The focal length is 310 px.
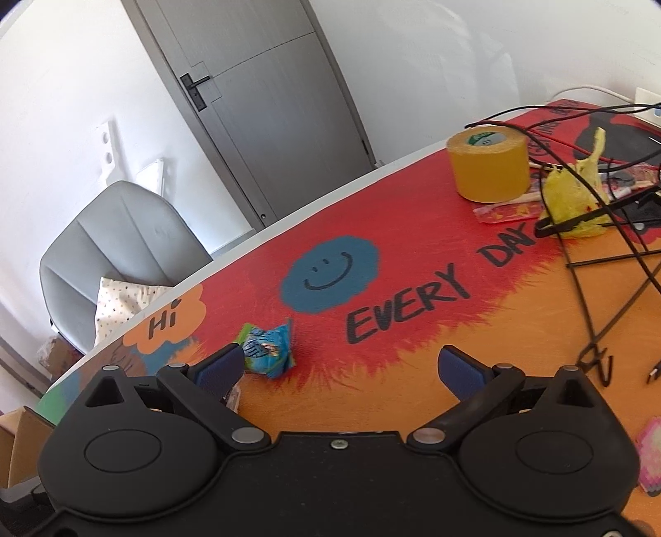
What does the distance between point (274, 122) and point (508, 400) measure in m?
1.742

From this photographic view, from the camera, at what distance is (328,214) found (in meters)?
0.348

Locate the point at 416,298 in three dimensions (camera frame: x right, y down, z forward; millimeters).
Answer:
(55, 18, 218)

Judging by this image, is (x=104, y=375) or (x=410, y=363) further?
(x=410, y=363)

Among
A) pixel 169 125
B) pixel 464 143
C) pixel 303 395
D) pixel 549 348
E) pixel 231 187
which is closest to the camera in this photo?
pixel 549 348

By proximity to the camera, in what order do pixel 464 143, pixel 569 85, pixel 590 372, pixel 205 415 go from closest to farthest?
pixel 205 415
pixel 590 372
pixel 464 143
pixel 569 85

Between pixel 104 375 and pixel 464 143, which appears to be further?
pixel 464 143

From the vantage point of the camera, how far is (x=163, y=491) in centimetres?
3.5

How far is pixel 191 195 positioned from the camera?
1.592 m

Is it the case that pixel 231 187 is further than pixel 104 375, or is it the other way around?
pixel 231 187

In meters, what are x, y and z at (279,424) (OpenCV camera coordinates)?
(-0.040, 0.100, 0.184)

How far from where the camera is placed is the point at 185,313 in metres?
0.320

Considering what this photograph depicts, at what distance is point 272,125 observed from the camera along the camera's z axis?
1536mm

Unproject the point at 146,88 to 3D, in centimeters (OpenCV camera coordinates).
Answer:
(-100.9, -96.4, 116.2)

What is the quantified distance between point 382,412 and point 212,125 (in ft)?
5.511

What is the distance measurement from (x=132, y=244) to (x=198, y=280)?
0.528 meters

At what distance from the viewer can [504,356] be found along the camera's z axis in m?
0.159

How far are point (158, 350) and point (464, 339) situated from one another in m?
0.306

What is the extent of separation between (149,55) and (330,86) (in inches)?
40.58

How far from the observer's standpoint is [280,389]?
0.204m

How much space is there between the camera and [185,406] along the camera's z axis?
0.214 ft

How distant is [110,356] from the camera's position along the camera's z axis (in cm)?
32.6

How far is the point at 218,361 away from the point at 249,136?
167.6cm
